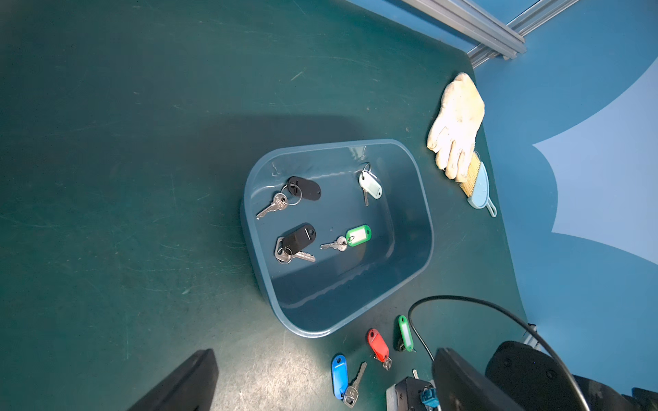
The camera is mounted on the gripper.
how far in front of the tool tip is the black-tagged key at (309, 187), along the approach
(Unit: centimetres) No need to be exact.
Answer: Approx. 21 centimetres.
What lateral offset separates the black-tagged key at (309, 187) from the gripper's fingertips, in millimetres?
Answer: Left: 20 millimetres.
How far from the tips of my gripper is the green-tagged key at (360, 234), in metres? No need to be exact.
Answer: Approx. 0.23 metres.
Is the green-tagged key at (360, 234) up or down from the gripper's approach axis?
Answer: Down.
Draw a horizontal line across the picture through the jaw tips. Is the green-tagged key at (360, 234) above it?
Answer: Yes.
